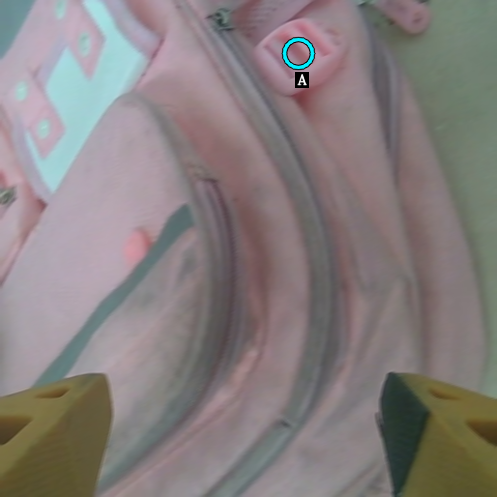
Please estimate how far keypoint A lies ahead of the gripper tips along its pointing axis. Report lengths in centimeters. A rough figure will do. 14
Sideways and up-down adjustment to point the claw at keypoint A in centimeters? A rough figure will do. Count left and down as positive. (-2, -7)
